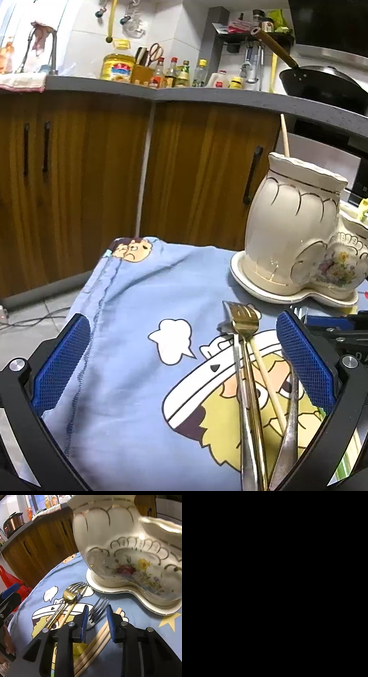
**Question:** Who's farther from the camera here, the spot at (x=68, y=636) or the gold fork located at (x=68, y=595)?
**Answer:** The farther one is the gold fork located at (x=68, y=595).

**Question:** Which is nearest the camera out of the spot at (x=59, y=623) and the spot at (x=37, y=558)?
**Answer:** Closer: the spot at (x=59, y=623)

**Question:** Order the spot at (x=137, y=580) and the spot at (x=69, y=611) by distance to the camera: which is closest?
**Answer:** Going with the spot at (x=137, y=580).

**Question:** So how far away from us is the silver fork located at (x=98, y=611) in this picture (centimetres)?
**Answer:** It's about 13.4 cm away.

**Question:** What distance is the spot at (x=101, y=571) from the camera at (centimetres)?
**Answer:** The spot at (x=101, y=571) sits about 10.4 cm away.

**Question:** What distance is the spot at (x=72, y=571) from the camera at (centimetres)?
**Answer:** It's roughly 21.1 cm from the lens.

